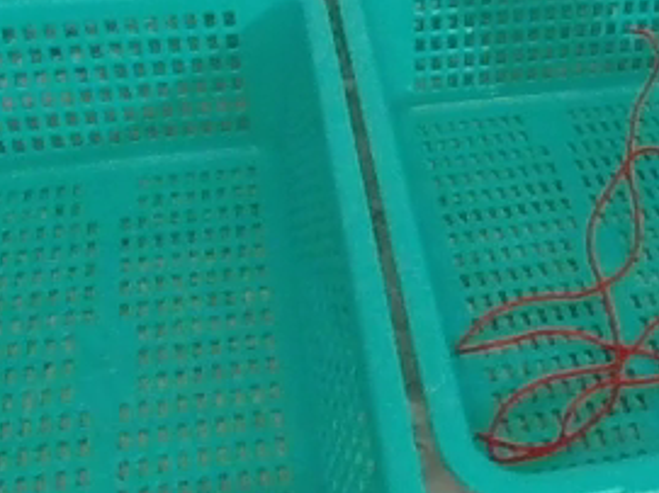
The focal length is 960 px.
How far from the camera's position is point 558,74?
0.61m

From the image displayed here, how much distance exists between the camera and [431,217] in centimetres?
55.5

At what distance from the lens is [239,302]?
1.712ft

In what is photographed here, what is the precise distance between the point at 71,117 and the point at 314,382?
0.22 meters

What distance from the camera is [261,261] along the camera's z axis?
53.8 cm

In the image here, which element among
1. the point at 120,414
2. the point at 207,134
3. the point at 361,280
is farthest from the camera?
the point at 207,134

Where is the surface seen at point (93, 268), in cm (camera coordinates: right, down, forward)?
(-12.5, 1.1, 54.4)

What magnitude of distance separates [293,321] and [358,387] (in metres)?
0.13

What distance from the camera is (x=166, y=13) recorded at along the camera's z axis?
0.54 meters

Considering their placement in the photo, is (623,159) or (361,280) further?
(623,159)

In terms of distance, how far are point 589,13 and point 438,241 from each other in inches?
7.21

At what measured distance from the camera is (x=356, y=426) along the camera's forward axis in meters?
0.40

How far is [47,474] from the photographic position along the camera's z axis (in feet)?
1.53

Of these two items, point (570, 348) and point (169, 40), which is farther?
point (169, 40)

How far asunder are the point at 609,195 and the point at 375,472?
27.2 cm

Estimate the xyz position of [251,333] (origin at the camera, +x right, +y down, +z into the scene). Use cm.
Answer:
(-3.8, 4.5, 50.9)

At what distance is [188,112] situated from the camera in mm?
581

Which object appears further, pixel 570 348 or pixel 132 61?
pixel 132 61

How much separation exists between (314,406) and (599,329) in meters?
0.16

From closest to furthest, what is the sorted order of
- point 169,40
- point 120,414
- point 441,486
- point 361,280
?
point 361,280
point 441,486
point 120,414
point 169,40

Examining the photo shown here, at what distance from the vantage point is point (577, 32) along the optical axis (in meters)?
0.59

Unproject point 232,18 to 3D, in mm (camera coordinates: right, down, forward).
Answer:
(-53, -128, 543)

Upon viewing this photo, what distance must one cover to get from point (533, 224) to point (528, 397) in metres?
0.12
